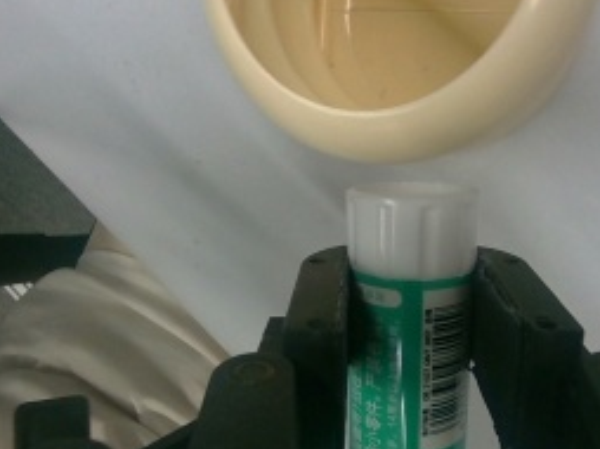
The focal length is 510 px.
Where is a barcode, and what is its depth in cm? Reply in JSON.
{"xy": [445, 365], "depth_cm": 8.8}
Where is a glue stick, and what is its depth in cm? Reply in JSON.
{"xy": [412, 218], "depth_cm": 8.6}
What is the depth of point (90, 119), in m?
0.269
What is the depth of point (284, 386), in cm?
6.6
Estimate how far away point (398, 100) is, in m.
0.212
